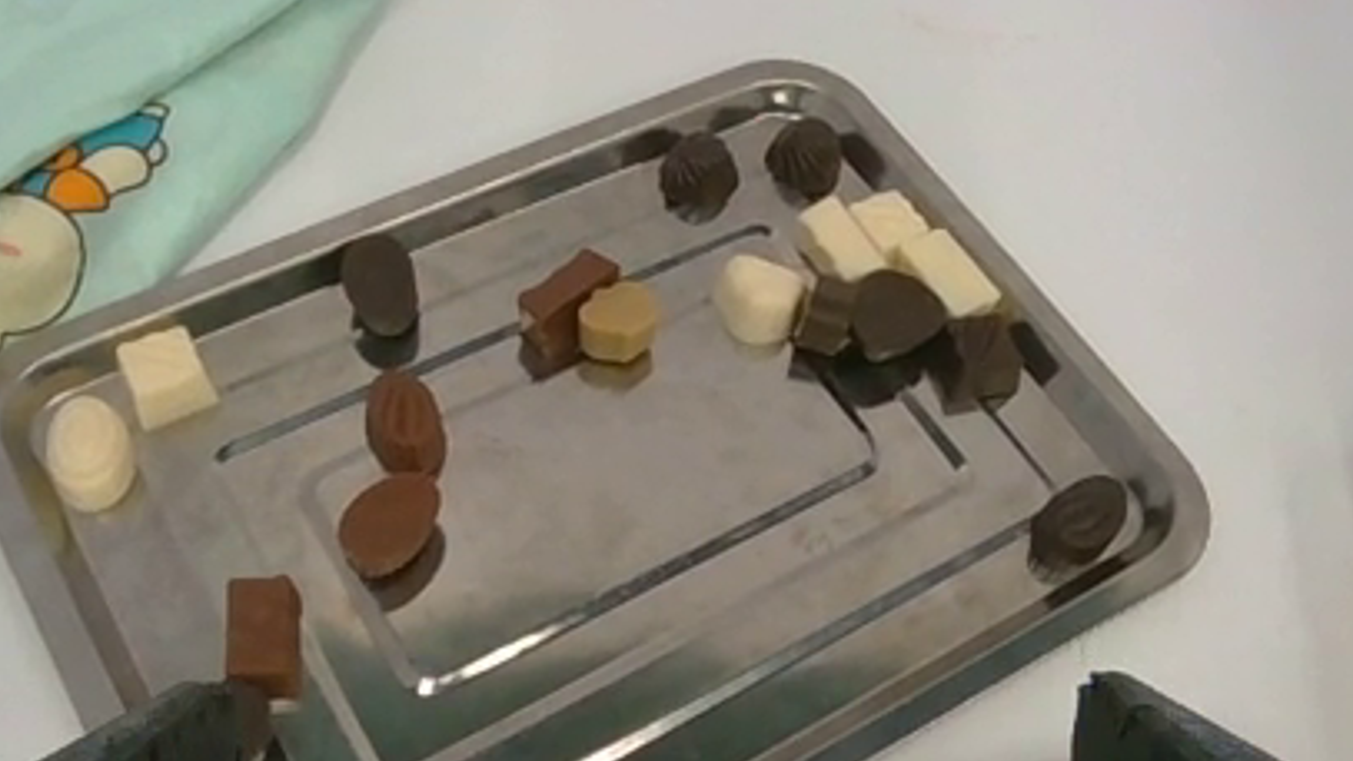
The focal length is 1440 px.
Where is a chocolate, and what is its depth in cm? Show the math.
Position in the image: (380, 264)
Opposite edges: (364, 237), (397, 338)
Apparent size = sqrt((397 - 364)^2 + (338 - 237)^2) = 106 px
Actual size ≈ 3.8 cm
Distance from the camera = focal length * actual size / apparent size = 1440 * 3.8 / 106 = 51.6 cm
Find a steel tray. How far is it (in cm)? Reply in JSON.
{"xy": [733, 586], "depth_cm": 45.5}
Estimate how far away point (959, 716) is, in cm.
44.2
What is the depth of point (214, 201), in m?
0.501
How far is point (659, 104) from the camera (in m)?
0.549
